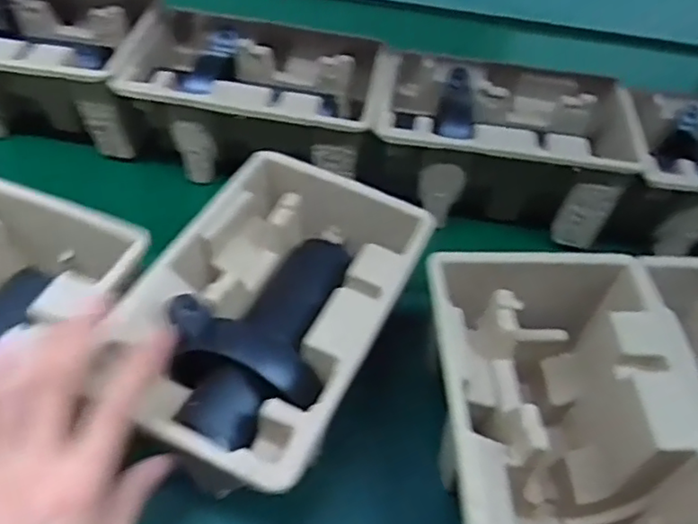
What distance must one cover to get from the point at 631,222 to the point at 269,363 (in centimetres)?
37.0

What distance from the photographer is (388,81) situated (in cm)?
55.2

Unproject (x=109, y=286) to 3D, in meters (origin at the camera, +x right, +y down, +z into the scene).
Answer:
(-0.147, 0.015, 0.385)

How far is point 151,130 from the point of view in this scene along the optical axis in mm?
605

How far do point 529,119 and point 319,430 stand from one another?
0.393 m

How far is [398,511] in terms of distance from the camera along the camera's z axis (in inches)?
15.98

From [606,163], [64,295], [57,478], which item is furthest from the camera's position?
[606,163]

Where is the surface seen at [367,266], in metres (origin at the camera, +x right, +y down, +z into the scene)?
(0.012, 0.003, 0.411)

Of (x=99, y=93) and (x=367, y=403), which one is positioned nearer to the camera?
(x=367, y=403)

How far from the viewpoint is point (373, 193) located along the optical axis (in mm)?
462

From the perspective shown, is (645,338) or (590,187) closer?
(645,338)

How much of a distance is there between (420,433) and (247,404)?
0.125m

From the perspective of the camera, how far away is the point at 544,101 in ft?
1.906

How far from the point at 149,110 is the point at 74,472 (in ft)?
1.207

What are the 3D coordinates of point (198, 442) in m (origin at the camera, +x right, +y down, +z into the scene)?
(-0.078, 0.093, 0.322)

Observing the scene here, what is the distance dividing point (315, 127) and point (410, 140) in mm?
81

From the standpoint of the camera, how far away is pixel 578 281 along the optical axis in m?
0.492

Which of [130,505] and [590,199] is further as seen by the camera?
[590,199]

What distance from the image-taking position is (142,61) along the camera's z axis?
559 mm

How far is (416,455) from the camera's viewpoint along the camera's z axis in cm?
41.8

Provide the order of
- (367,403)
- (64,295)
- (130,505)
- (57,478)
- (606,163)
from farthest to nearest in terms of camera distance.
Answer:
1. (606,163)
2. (367,403)
3. (64,295)
4. (130,505)
5. (57,478)

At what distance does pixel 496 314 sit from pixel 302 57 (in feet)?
1.089

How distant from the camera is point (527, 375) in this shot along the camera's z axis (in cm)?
46.5
